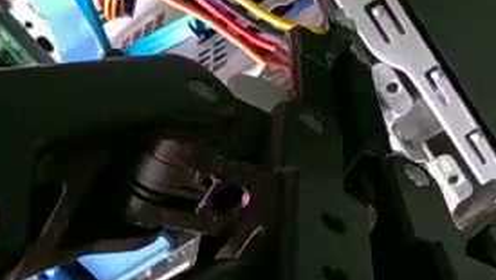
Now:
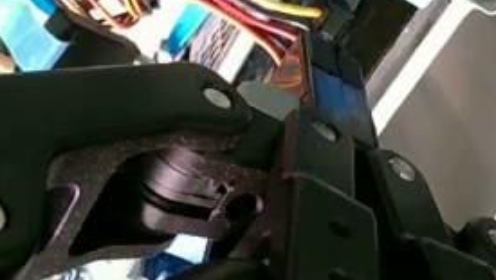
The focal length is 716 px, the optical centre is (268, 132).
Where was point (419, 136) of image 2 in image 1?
hidden
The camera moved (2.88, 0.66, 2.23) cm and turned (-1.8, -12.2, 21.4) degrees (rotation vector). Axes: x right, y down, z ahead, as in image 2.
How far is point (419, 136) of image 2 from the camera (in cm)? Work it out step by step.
Match in image 1: hidden, so can't triangulate
Depth: about 29.0 cm
